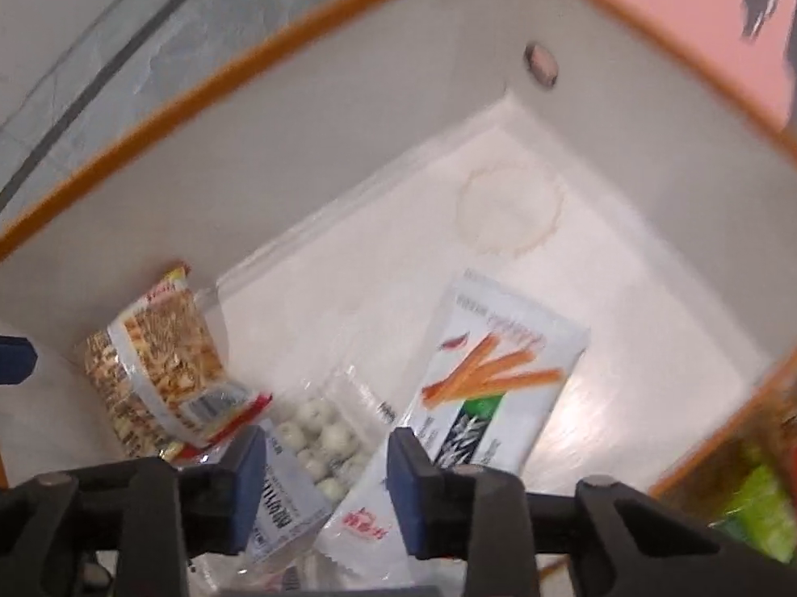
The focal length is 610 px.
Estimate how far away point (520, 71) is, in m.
0.288
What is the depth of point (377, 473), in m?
0.228
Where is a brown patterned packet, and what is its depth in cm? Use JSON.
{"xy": [160, 378], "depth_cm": 25.7}
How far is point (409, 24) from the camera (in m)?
0.250
